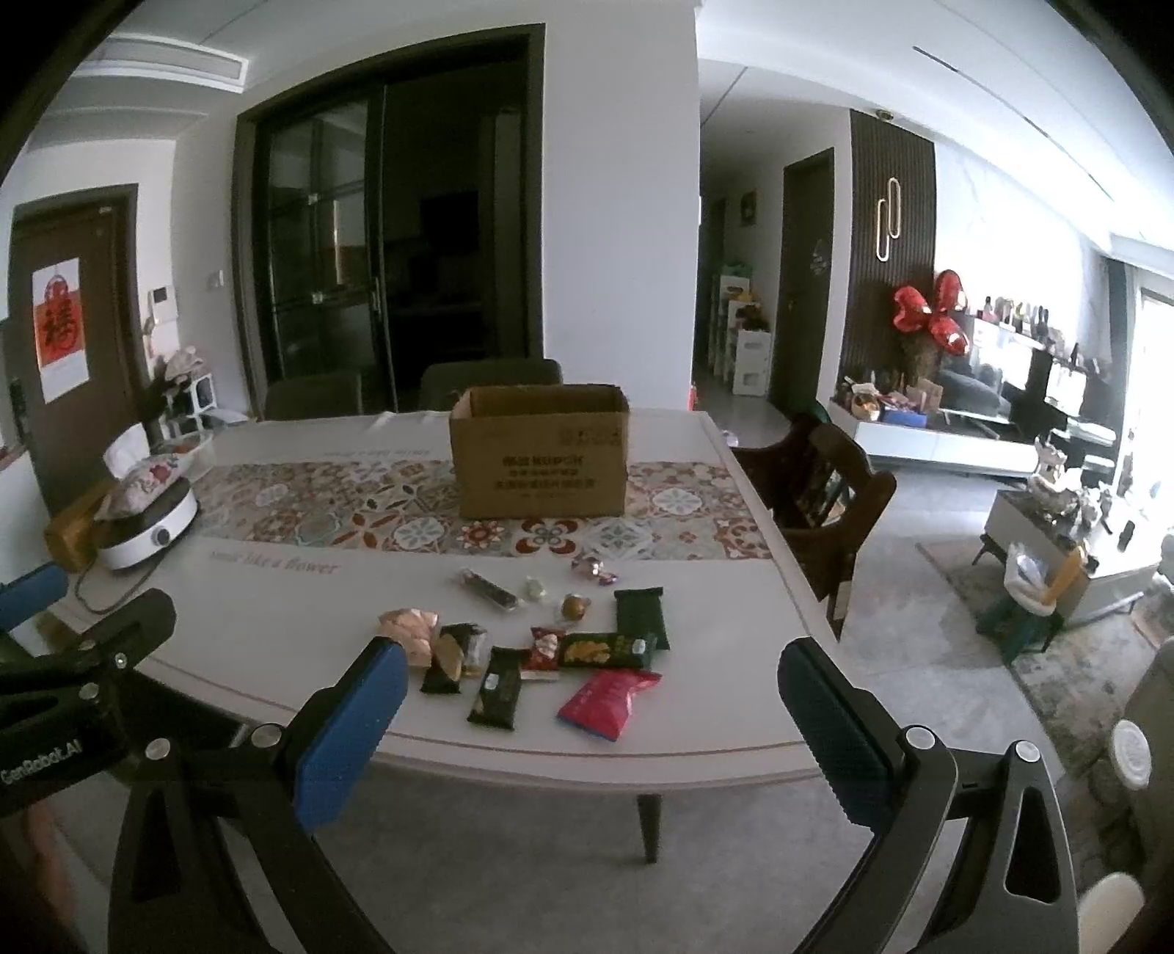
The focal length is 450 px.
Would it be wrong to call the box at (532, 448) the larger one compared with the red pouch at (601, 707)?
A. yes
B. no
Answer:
B
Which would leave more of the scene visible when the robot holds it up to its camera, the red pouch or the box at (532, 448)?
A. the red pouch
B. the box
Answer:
A
